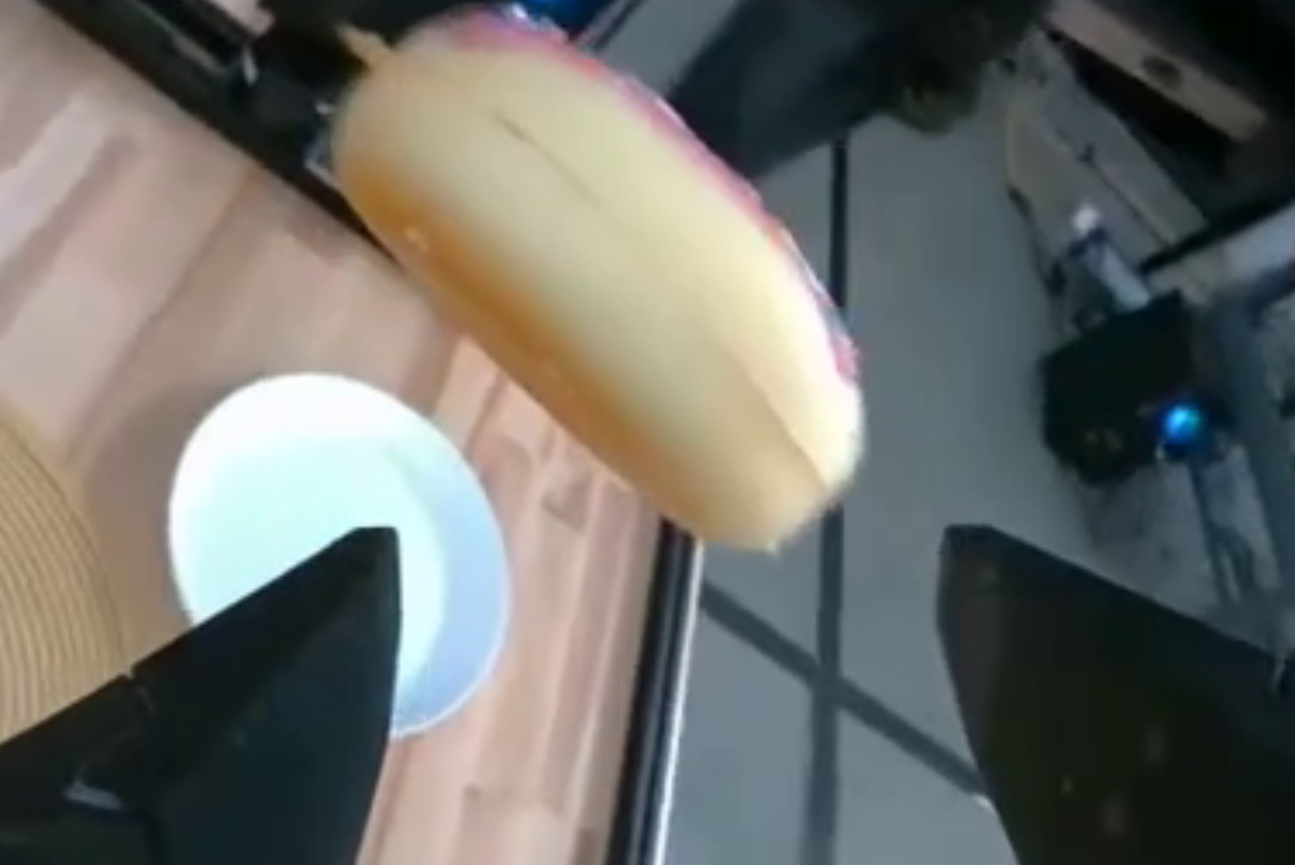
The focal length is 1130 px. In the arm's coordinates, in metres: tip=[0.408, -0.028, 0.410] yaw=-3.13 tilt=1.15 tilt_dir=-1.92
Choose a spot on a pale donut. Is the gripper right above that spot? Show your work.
Pale donut: at (590, 246)
Spot straight below the gripper: below the picture
Gap right in the picture ~ -0.018 m
Gap up in the picture ~ 0.033 m
Picture right, in the arm's axes = (cos(yaw), sin(yaw)) = (cos(-3.13), sin(-3.13)) = (-1.000, -0.012)
Picture up, in the arm's axes = (-sin(yaw), cos(yaw)) = (0.012, -1.000)
Move = gap right * picture right + gap up * picture up = -0.018 * (-1.000, -0.012) + 0.033 * (0.012, -1.000) = (0.018, -0.033) m
New position = tip + move = (0.408, -0.028) + (0.018, -0.033) = (0.426, -0.061) m
Length of the move = sqrt(0.018**2 + (-0.033)**2) = 0.038 m
Lined up (within 0.02 m)? 0.038 >= 0.02, so no
